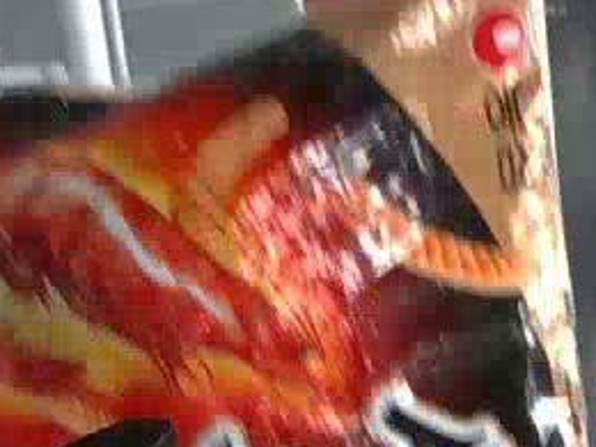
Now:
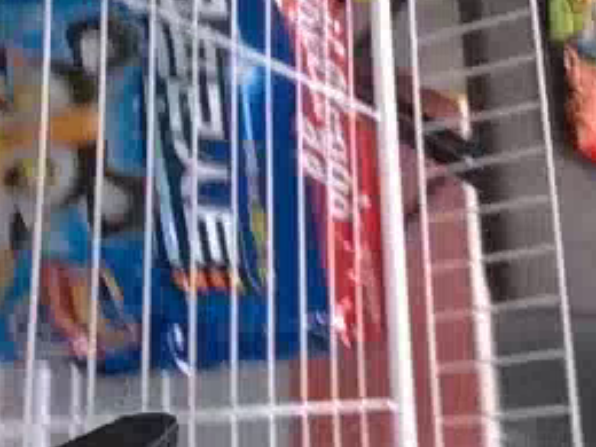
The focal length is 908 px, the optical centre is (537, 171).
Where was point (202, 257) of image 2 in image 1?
out of view
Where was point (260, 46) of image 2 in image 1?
out of view
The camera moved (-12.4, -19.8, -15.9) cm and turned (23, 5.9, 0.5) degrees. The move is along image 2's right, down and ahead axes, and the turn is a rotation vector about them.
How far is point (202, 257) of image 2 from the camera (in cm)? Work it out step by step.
Match in image 1: out of view, so can't triangulate
Estimated depth ≈ 44.0 cm
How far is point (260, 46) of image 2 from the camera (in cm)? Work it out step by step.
Match in image 1: out of view, so can't triangulate
Estimated depth ≈ 46.1 cm
